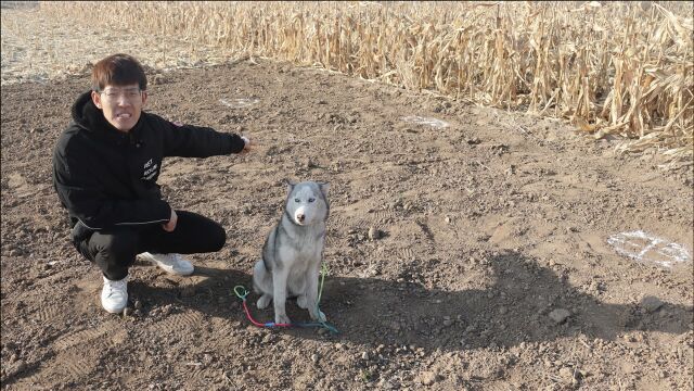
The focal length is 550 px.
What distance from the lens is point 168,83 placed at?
380 inches

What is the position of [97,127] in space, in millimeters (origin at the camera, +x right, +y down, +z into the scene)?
(-1471, -399, 3238)

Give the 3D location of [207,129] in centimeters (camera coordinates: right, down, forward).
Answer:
(-97, -45, 381)

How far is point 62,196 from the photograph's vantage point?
3.27 m

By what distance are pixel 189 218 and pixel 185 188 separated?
1.68m

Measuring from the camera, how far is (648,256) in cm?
427

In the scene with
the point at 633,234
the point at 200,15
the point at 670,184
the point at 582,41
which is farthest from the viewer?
the point at 200,15

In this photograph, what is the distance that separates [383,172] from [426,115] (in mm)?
2129

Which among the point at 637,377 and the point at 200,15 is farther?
the point at 200,15

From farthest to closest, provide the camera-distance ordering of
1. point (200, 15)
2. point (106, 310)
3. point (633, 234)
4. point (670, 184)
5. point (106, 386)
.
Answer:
point (200, 15) > point (670, 184) > point (633, 234) > point (106, 310) > point (106, 386)

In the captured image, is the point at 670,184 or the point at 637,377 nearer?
the point at 637,377

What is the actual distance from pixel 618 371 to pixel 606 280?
896 mm

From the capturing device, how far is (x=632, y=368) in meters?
3.22

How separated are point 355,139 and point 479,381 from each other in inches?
157

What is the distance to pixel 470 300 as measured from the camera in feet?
12.4

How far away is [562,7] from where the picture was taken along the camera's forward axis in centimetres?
867

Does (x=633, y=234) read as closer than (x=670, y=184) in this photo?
Yes

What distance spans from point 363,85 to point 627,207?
199 inches

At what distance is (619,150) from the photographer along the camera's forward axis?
6148mm

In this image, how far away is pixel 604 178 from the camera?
5.54m

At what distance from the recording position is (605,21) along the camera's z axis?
24.6ft

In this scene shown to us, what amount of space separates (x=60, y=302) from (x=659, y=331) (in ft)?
13.0

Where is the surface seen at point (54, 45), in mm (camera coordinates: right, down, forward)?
(-8083, -4154, 15219)
